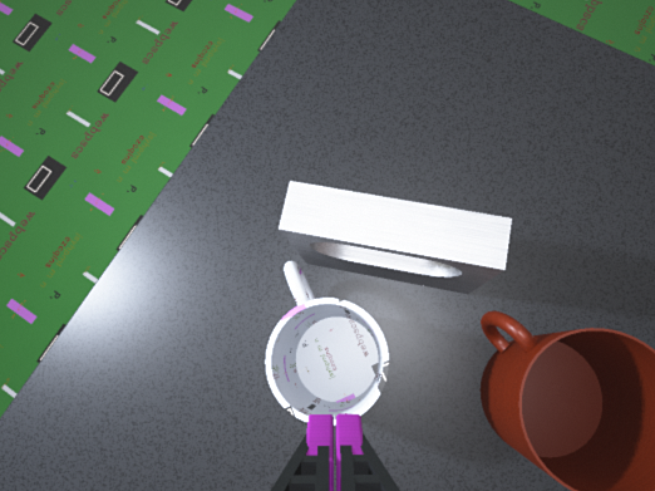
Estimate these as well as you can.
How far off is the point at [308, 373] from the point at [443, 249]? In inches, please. 6.7
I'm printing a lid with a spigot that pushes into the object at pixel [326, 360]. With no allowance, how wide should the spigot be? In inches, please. 2.9
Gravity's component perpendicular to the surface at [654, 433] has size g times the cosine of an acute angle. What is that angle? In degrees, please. 90
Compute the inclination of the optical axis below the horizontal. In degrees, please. 76
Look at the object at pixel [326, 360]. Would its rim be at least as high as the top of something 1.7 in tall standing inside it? Yes.
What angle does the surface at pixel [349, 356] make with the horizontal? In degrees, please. 0
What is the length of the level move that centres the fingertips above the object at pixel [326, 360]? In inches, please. 1.2
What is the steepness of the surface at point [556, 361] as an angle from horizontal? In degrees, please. 0
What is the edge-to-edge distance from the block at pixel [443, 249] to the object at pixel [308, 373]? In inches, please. 0.3
